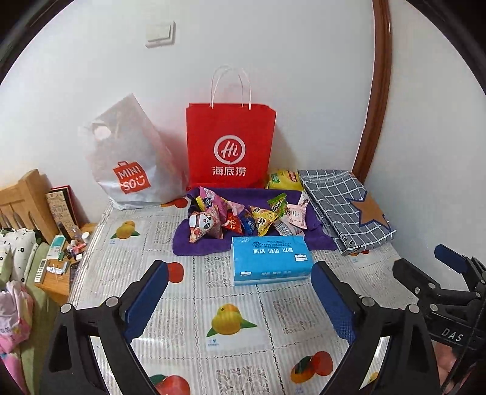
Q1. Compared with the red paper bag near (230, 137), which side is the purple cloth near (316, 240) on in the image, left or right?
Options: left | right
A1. right

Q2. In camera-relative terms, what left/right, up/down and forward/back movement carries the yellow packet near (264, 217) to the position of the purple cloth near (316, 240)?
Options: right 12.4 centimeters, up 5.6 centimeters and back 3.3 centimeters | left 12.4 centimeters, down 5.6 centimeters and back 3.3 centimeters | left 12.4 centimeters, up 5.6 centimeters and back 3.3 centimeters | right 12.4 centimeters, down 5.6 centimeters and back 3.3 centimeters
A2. right 12.4 centimeters, down 5.6 centimeters and back 3.3 centimeters

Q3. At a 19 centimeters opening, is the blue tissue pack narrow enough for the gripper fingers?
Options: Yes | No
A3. Yes

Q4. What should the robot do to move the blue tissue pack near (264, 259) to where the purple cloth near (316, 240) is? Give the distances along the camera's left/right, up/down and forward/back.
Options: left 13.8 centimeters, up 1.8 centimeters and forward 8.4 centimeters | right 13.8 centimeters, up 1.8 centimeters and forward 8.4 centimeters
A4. right 13.8 centimeters, up 1.8 centimeters and forward 8.4 centimeters

